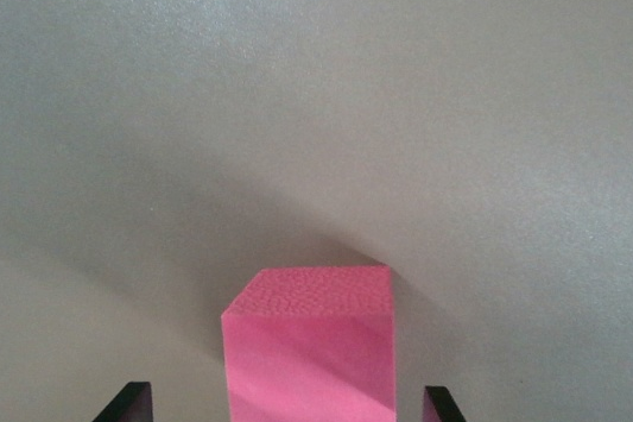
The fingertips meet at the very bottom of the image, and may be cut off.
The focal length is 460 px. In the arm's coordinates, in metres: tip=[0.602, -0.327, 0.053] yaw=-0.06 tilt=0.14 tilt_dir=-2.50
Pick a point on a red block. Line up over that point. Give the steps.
Red block: pixel (311, 372)
Going straight down, the gripper lands at: (288, 408)
Offset right in the picture ≈ 0.009 m
Offset up in the picture ≈ 0.015 m
Picture right, in the arm's axes = (cos(yaw), sin(yaw)) = (cos(-0.06), sin(-0.06)) = (0.998, -0.060)
Picture up, in the arm's axes = (-sin(yaw), cos(yaw)) = (0.060, 0.998)
Move = offset right × picture right + offset up × picture up = 0.009 × (0.998, -0.060) + 0.015 × (0.060, 0.998) = (0.010, 0.014) m
Target = tip + move = (0.602, -0.327) + (0.010, 0.014) = (0.612, -0.313) m
Distance to move = √(0.010² + 0.014²) = 0.017 m
Lined up before moving (within 0.02 m)? 0.017 < 0.02, so yes
